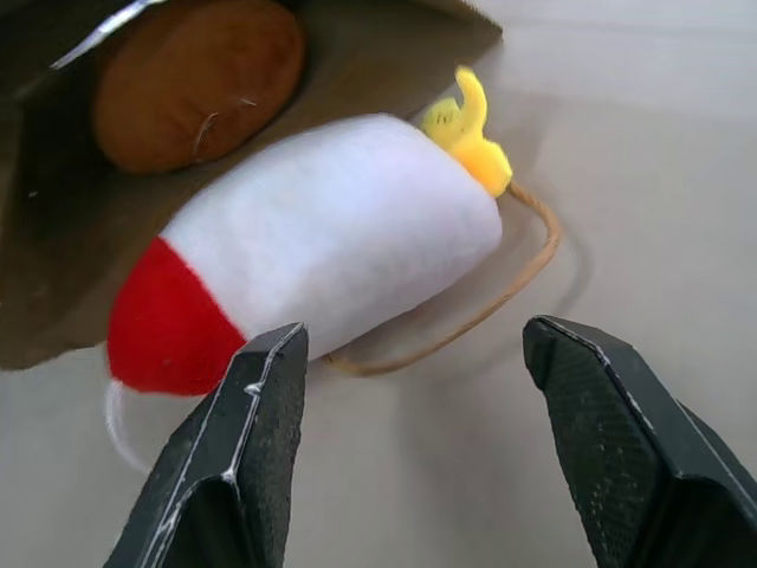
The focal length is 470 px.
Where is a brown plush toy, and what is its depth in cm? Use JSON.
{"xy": [194, 79], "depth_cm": 17.8}
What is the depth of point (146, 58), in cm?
17.4
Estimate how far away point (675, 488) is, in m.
0.057
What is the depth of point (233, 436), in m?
0.062
